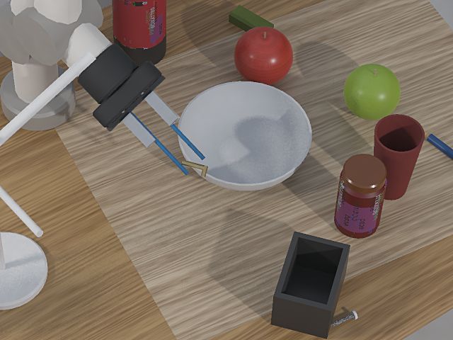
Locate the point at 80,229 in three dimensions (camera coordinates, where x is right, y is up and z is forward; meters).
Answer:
(-0.193, -0.079, 2.026)

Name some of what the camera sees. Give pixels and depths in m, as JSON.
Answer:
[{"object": "jar", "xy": [360, 196], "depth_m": 1.953}, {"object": "block", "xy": [247, 19], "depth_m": 2.245}]

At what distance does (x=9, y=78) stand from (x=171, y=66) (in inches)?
9.23

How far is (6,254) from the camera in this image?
6.501 ft

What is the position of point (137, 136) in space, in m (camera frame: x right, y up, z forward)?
(-0.114, 0.043, 1.964)

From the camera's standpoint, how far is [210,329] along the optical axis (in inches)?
76.28

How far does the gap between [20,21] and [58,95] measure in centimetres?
19.8

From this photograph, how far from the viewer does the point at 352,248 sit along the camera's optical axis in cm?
202.0

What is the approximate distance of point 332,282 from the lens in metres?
1.98

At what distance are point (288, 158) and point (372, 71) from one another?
0.17 metres

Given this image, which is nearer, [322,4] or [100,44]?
[100,44]

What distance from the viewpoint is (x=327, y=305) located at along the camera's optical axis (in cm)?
188.7

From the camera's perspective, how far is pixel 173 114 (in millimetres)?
1959

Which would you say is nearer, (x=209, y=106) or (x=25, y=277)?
(x=25, y=277)

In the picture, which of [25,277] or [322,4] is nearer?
[25,277]

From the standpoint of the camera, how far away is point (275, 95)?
2125 mm

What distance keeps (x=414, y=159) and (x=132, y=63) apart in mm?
386

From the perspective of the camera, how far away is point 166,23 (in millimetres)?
2256
